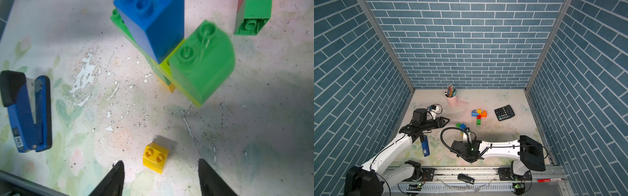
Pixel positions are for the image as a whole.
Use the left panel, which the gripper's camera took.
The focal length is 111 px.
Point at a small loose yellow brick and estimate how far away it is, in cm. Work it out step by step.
Position in the image: (156, 157)
Edge pixels: (143, 153), (165, 161)
Span in pixels = √((165 − 143)² + (161 − 153)²) = 23 px
True span ≈ 3.1 cm
Distance from the camera = focal length × true span / span in pixels = 111 × 3.1 / 23 = 15.0 cm
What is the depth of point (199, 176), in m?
0.09
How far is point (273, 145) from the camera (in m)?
0.15
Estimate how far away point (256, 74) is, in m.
0.17
